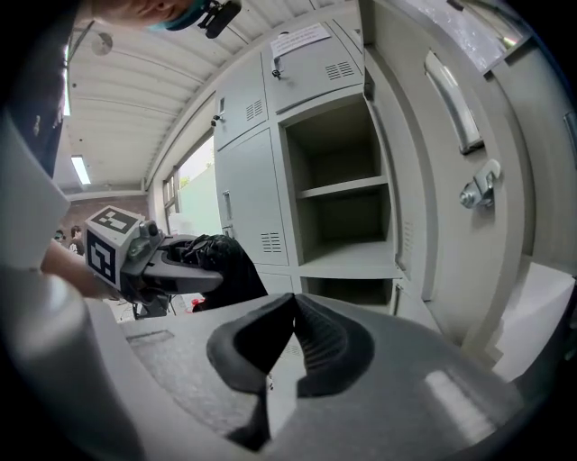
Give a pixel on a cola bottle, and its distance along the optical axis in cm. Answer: I don't see any cola bottle in this image.
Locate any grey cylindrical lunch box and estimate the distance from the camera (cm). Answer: I don't see any grey cylindrical lunch box in this image.
